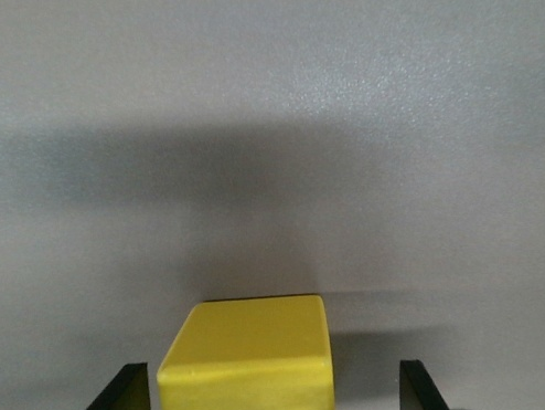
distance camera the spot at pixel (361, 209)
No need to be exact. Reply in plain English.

The z-distance from the camera to the spot at pixel (361, 209) is 0.15 m.

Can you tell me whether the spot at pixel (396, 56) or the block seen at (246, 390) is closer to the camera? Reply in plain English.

Of the two, the spot at pixel (396, 56) and the block seen at (246, 390), the one nearest the camera is the block seen at (246, 390).

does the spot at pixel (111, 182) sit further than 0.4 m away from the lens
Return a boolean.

false

